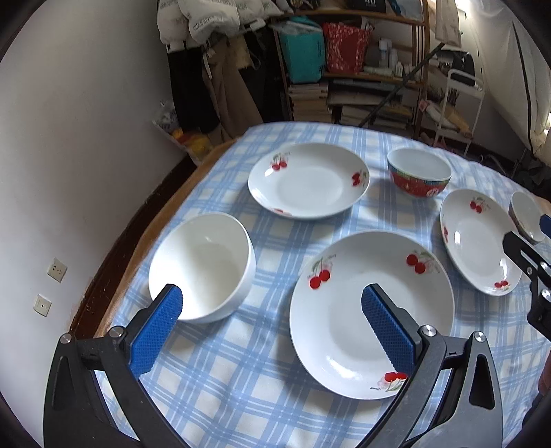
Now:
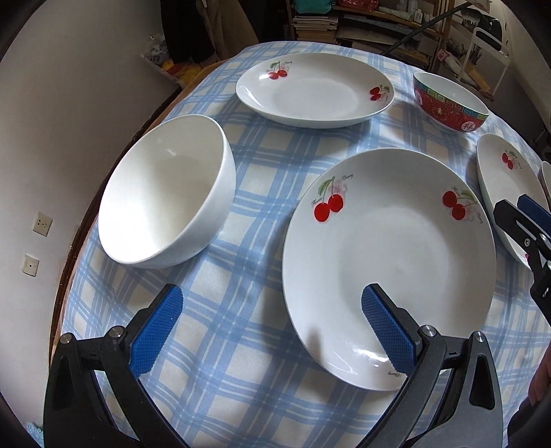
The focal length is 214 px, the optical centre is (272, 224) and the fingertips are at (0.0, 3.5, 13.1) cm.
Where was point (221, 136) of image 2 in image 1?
[245, 234]
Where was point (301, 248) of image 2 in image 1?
[302, 307]
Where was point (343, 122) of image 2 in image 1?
[329, 215]
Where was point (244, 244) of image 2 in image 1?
[262, 306]
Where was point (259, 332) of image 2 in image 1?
[275, 365]
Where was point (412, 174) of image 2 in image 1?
[380, 247]
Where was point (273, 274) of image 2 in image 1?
[283, 326]
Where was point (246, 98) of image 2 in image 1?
[256, 194]
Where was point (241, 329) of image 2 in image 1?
[262, 363]
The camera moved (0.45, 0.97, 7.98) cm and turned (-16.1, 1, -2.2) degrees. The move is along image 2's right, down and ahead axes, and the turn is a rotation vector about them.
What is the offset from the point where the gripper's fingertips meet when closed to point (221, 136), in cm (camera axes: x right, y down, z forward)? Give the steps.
Same point in image 1: (245, 234)
Lens distortion: too large to triangulate
Depth ≈ 14.2 cm
Right of the camera ≈ -3.7 cm
Down from the camera ≈ -6.3 cm
From the fingertips = (right, down, depth) - fingertips = (-3.7, -6.3, 14.2) - (0.0, 3.5, 13.1) = (-3.7, -9.8, 1.1) cm
Would closing now pinch that exact spot? no
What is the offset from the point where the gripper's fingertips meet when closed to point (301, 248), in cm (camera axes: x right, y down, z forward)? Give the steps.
Same point in image 1: (302, 307)
Lens distortion: small
Corrected for the turn = (302, 307) rotated by (16.1, -1, 2.2) degrees = (294, 244)
Disparity in x = 294 - 301 = -7 px, too small to triangulate
Depth ≈ 14.7 cm
Right of the camera = (x - centre x) * depth / focal length = (301 - 272) * 14.7 / 214 = 2.0 cm
Down from the camera = (y - centre y) * depth / focal length = (248 - 224) * 14.7 / 214 = 1.6 cm
From the fingertips = (right, down, depth) - fingertips = (2.0, 1.6, 14.7) - (0.0, 3.5, 13.1) = (2.0, -1.9, 1.6) cm
Would closing now pinch that exact spot? no
